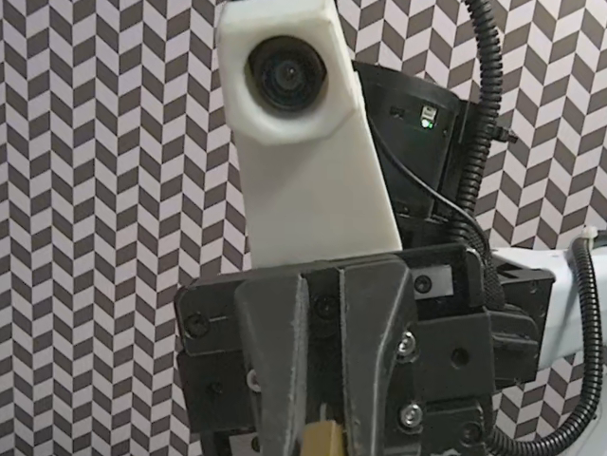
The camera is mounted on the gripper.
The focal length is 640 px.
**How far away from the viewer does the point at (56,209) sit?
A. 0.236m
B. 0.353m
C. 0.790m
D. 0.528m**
C.

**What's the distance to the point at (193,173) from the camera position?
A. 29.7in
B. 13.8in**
A.

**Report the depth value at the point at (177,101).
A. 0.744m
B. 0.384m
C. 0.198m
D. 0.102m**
A.

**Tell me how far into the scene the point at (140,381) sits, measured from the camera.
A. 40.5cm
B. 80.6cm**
B.

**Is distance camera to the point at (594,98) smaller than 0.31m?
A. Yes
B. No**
B.

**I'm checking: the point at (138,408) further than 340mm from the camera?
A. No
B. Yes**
B.

